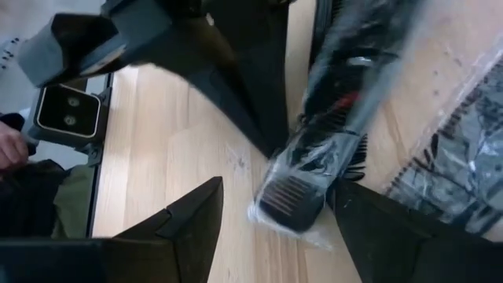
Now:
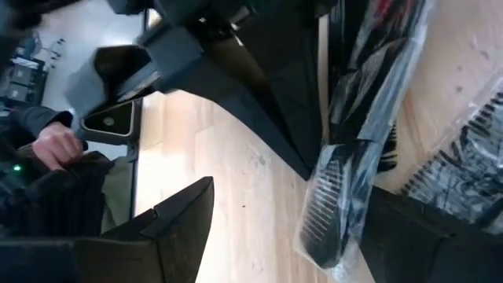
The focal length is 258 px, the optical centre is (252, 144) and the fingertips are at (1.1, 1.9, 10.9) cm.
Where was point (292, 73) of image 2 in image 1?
[259, 58]
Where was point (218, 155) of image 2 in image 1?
[193, 159]
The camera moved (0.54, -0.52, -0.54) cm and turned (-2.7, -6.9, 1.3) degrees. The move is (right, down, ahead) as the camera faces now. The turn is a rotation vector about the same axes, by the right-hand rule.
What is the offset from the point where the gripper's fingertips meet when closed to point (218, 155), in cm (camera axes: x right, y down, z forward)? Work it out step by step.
Match in image 1: (193, 159)
Lens distortion: small
Without the rotation = (193, 159) rotated by (2.7, 6.9, -1.3) degrees = (225, 148)
Parallax in x = 225 − 218 = 7 px, too small to triangulate
Depth ≈ 17.5 cm
Right of the camera = (x − centre x) × depth / focal length = (218 − 252) × 17.5 / 258 = -2.3 cm
Down from the camera = (y − centre y) × depth / focal length = (155 − 144) × 17.5 / 258 = 0.7 cm
From the fingertips = (right, down, depth) − fingertips = (-2.3, 0.7, 17.5) − (1.1, 1.9, 10.9) = (-3.4, -1.2, 6.6) cm
Between the fingers? no
